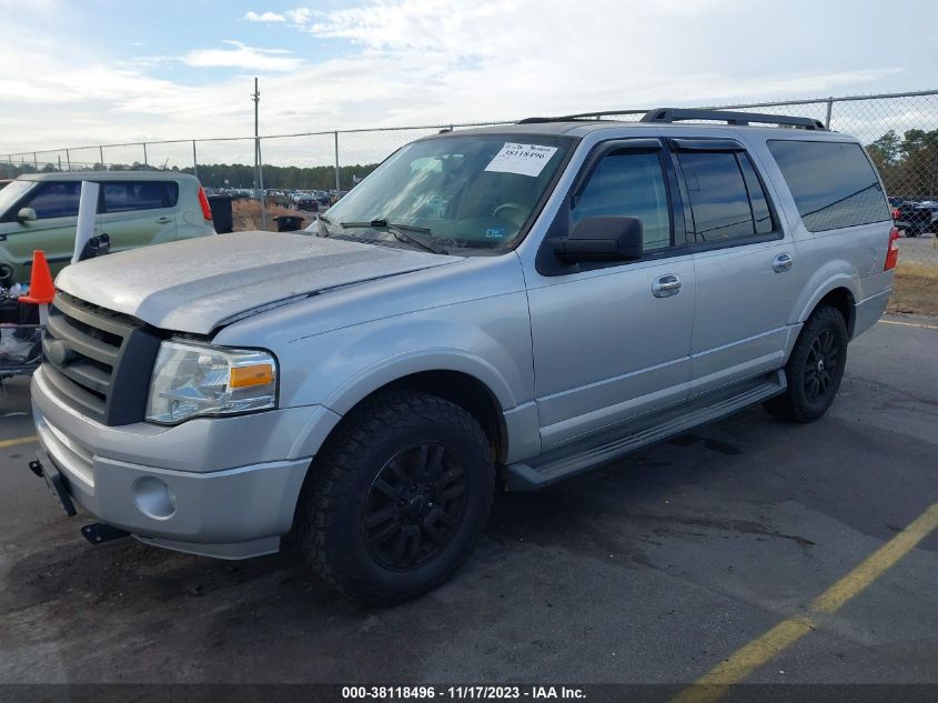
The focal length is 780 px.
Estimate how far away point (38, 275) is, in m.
5.348
